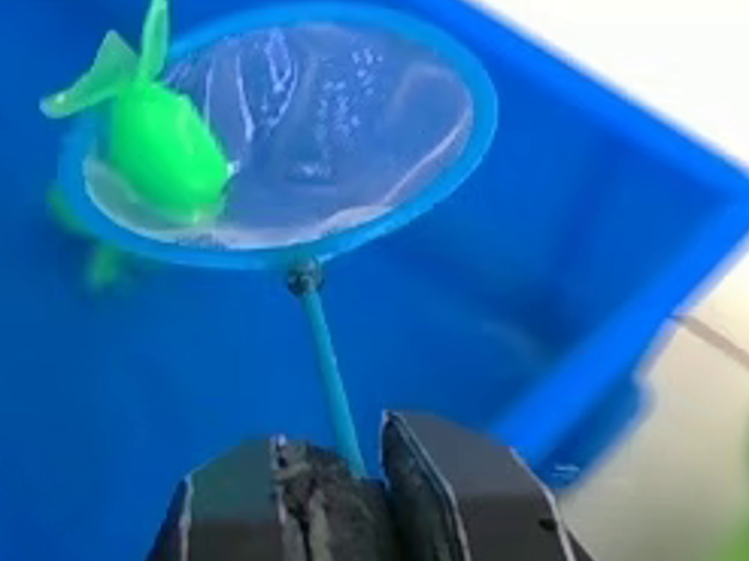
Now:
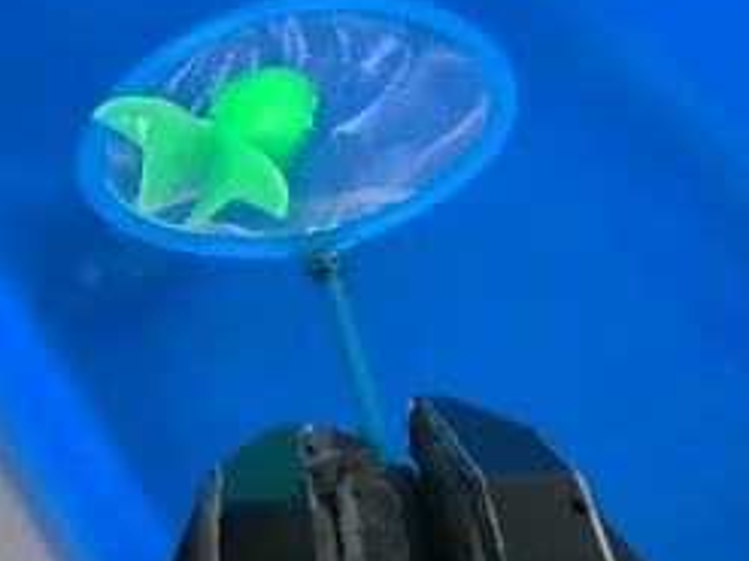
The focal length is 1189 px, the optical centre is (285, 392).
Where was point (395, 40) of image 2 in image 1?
moved
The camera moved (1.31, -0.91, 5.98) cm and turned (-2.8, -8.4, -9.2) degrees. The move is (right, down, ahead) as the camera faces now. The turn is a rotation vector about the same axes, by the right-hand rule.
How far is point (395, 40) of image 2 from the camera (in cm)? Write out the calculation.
Same point in image 1: it moved, so can't triangulate
Estimated depth ≈ 21.7 cm
